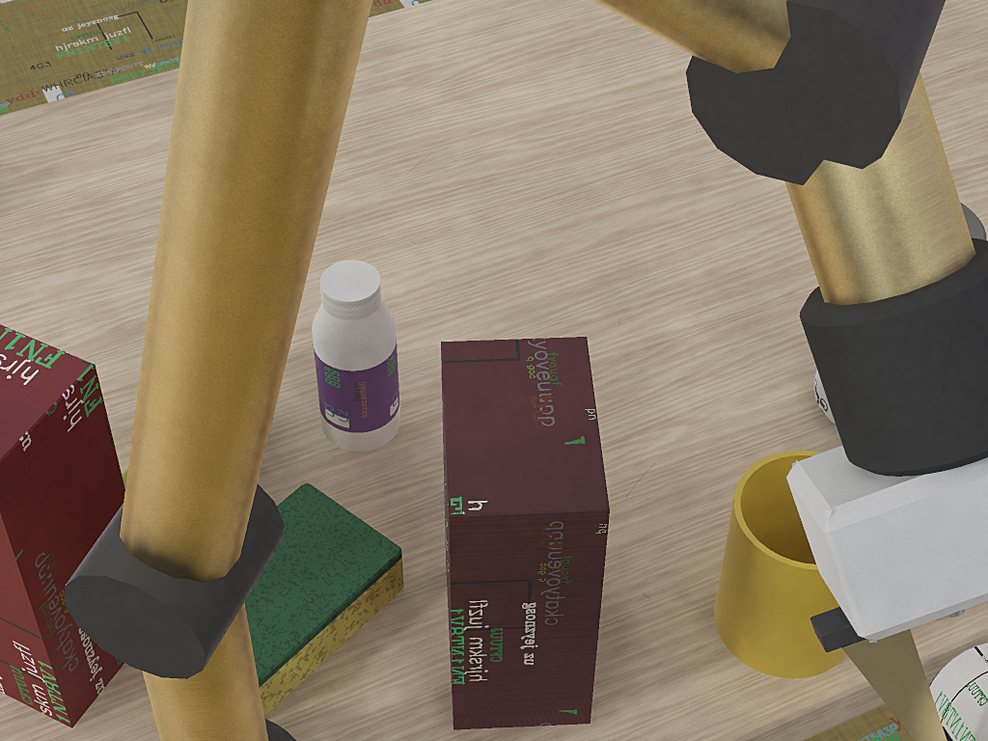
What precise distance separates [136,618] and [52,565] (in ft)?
0.47

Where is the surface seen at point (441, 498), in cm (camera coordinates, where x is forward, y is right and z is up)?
(86.8, -2.7, -6.7)

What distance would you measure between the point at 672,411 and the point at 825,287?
0.46m

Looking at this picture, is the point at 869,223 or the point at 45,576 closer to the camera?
the point at 869,223

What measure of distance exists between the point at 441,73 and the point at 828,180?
709 mm

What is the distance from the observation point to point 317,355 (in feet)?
2.79

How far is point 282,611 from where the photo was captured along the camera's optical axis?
0.78 meters

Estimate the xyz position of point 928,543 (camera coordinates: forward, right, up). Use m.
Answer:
(0.451, 0.118, -0.047)

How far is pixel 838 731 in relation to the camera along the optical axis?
176.8cm

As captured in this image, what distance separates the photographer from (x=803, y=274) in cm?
98.7

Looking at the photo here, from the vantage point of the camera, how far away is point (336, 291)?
0.82 metres

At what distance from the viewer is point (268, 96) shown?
0.39 meters

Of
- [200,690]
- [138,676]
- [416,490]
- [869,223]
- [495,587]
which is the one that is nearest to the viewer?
[869,223]

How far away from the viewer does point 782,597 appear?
2.464 feet

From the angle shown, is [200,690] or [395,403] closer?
[200,690]

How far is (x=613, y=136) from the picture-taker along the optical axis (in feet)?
3.52

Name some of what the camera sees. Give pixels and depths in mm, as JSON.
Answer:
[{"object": "bottle", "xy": [356, 359], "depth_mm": 838}]

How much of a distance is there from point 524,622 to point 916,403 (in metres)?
0.31
